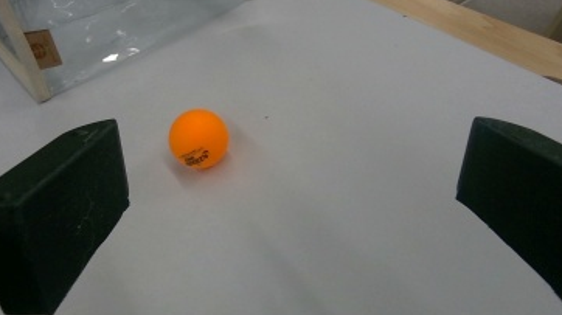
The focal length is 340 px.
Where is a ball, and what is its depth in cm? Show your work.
Position in the image: (199, 138)
Edge pixels: (199, 109), (199, 169)
Size in the image = 169 - 109 = 60 px
Real size: about 4.0 cm
Depth = focal length * real size / size in the image = 340 * 4.0 / 60 = 22.7 cm
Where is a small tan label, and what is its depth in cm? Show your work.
Position in the image: (42, 48)
Edge pixels: (36, 32), (51, 67)
Size in the image = sqrt((51 - 36)^2 + (67 - 32)^2) = 38 px
Real size: about 2.9 cm
Depth = focal length * real size / size in the image = 340 * 2.9 / 38 = 25.9 cm
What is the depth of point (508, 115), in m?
0.258
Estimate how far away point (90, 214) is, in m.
0.072
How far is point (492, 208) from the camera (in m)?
0.079
